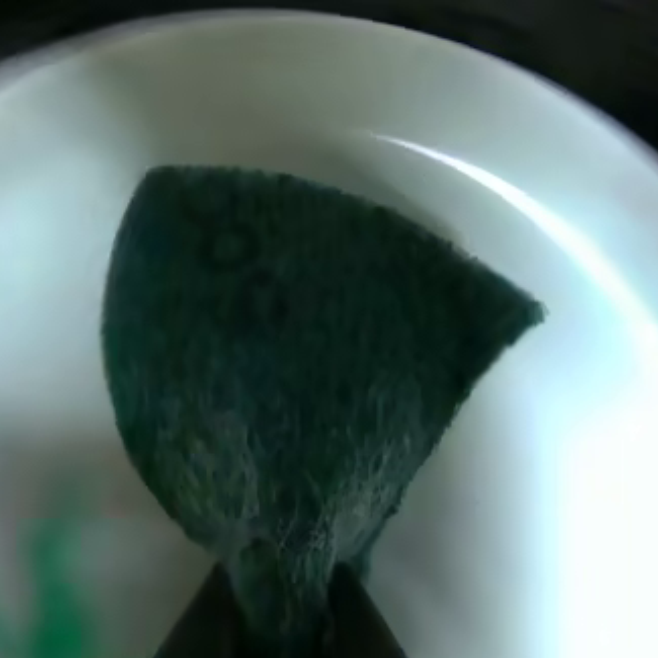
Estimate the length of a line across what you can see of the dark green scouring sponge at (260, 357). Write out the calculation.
Physical span ≈ 4.9 cm
Opposite edges: (157, 497), (376, 203)
Apparent span = sqrt((376 - 157)^2 + (497 - 203)^2) = 367 px
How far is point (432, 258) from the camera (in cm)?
8.8
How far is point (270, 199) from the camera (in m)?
0.09
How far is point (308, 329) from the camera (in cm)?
8.0
